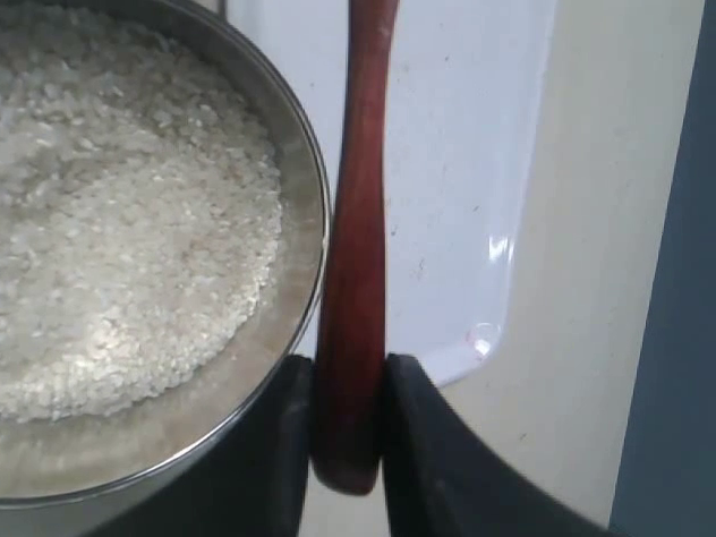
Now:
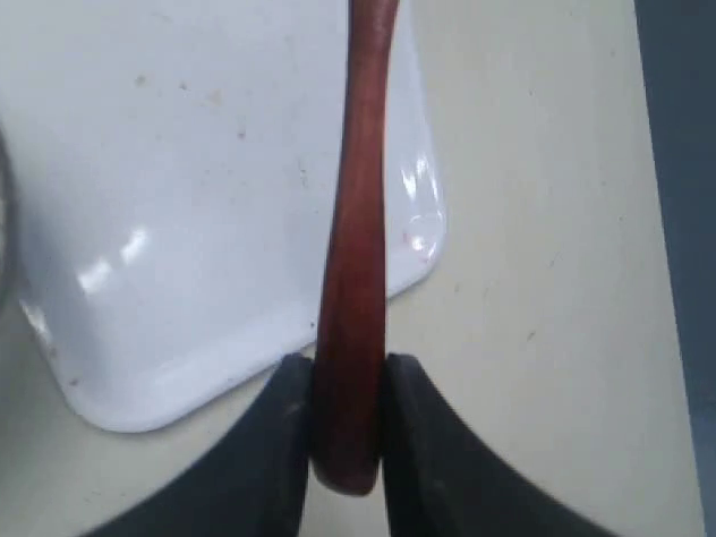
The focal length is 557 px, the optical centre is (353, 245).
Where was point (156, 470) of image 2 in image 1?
hidden
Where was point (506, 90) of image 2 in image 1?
[569, 237]
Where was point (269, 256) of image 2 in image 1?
hidden
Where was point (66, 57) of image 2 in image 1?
hidden
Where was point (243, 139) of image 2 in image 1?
[394, 237]
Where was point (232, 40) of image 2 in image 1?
[413, 164]
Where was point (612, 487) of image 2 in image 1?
out of view
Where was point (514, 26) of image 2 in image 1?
[589, 190]
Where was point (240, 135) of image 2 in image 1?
[394, 234]
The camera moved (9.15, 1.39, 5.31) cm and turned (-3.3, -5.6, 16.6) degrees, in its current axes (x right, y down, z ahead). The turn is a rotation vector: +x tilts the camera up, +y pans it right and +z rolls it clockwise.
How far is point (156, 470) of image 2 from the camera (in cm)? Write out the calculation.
Match in image 1: hidden, so can't triangulate
Depth ≈ 23.3 cm
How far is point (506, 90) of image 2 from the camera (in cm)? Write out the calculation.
Match in image 1: (569, 237)
Lens distortion: small
Corrected for the turn = (569, 237) rotated by (3.3, 5.6, -16.6) degrees = (618, 132)
Shift in x = 618 - 506 = 112 px
Pixels from centre = 618 - 353 = 265 px
Depth = (focal length * move right - pixels from centre * move ahead) / shift = (557 * 9.15 - 265 * 5.31) / 112 = (5096.55 - 1407.15) / 112 = 3689.4 / 112 = 32.9 cm
